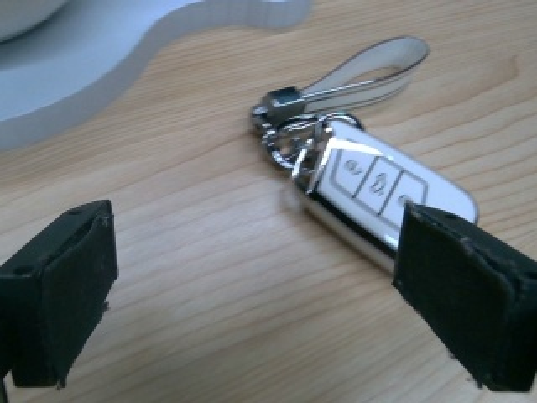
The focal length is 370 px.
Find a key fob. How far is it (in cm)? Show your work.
Location: (358, 178)
Endpoints: (349, 240), (410, 156)
Span in pixels = sqrt((410 - 349)^2 + (240 - 156)^2) = 104 px
Real span ≈ 3.9 cm
Depth = focal length * real span / span in pixels = 370 * 3.9 / 104 = 13.9 cm
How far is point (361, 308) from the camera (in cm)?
12.6
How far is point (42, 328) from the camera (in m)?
0.064
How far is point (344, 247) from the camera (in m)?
0.136
